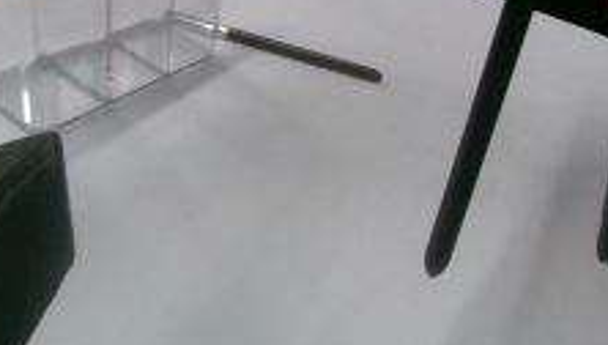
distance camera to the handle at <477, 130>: 15.4 cm.
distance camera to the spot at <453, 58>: 41.2 cm.
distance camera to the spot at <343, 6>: 44.2 cm.
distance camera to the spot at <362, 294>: 24.3 cm.
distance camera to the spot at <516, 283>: 26.6 cm.
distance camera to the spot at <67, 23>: 24.3 cm.
